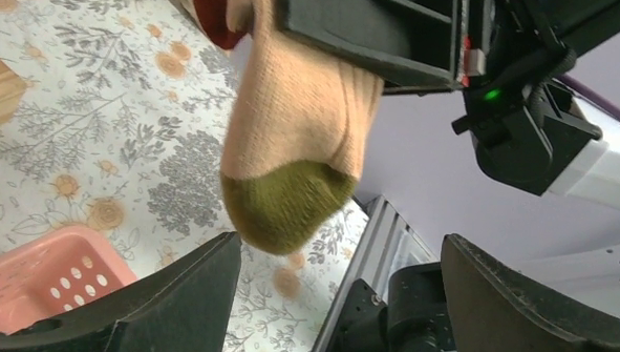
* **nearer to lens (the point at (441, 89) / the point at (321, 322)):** the point at (441, 89)
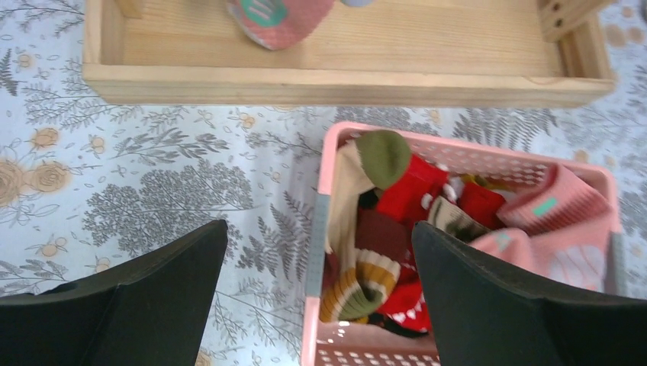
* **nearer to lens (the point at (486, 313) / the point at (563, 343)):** the point at (563, 343)
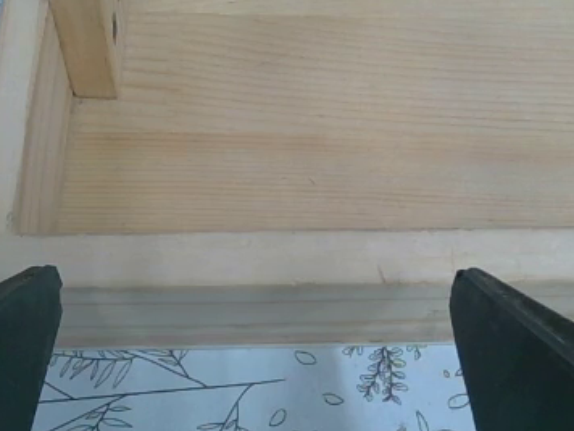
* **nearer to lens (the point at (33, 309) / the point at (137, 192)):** the point at (33, 309)
